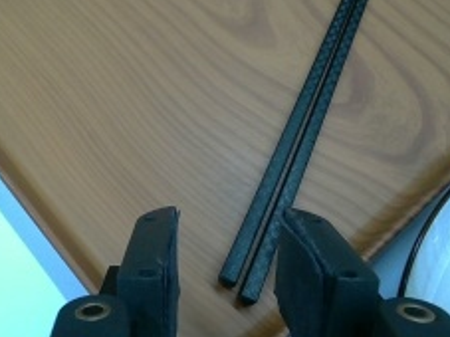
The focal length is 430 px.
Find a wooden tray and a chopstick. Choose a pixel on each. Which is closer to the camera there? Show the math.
Wooden tray: at (117, 94), depth ≈ 17.0 cm
Chopstick: at (254, 242), depth ≈ 15.0 cm
Compare the depths: 15.0 < 17.0
Answer: chopstick
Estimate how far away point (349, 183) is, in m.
0.159
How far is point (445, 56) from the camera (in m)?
0.180
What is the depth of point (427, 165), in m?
0.162
